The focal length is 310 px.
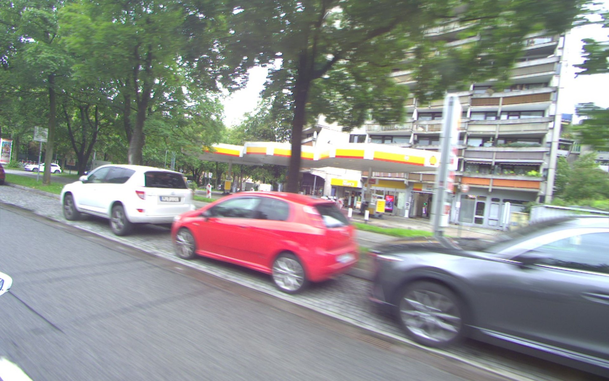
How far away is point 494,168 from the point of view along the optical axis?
111 ft

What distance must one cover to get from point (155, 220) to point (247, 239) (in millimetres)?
3400

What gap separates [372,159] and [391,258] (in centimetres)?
1882

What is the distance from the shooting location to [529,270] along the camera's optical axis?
3232 millimetres

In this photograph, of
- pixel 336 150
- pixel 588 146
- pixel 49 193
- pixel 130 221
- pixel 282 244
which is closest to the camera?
pixel 282 244

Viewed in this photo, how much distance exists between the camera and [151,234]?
8054mm

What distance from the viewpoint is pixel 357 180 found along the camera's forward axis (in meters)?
39.1

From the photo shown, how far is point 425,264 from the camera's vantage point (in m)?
3.70

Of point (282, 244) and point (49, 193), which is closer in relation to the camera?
point (282, 244)

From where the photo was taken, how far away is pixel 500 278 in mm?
3345

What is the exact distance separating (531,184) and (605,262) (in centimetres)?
3288

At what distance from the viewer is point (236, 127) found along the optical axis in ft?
192

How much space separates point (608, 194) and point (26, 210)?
110 feet

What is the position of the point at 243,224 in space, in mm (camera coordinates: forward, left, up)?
(5373, 1072, -418)

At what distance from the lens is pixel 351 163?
2687 cm

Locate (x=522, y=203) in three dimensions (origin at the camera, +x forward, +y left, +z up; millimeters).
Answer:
(35856, -24864, -424)

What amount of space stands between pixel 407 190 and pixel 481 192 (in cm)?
786

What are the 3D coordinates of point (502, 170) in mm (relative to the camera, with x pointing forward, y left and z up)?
(33548, -21058, 2979)

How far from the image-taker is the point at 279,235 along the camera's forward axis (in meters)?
4.98

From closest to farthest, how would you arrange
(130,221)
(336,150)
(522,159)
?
(130,221) < (336,150) < (522,159)

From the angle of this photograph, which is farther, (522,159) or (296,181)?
(522,159)

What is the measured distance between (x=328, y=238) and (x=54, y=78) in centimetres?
1880

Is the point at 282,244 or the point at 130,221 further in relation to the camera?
the point at 130,221
